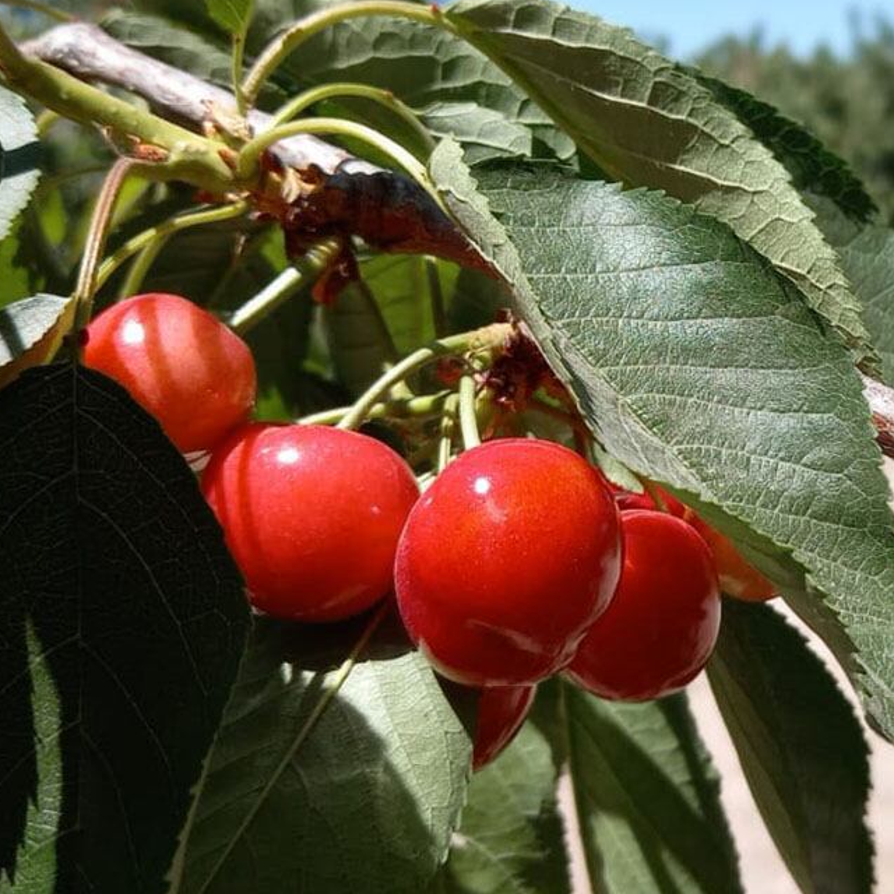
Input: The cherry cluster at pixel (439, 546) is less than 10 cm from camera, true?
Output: No
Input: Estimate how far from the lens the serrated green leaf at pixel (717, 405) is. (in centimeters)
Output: 21.4
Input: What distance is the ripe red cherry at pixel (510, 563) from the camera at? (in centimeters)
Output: 22.0
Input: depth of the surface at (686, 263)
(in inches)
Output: 8.7
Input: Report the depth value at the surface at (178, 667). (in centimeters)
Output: 21.4
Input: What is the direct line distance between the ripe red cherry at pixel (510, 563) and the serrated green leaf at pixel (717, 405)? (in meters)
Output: 0.027
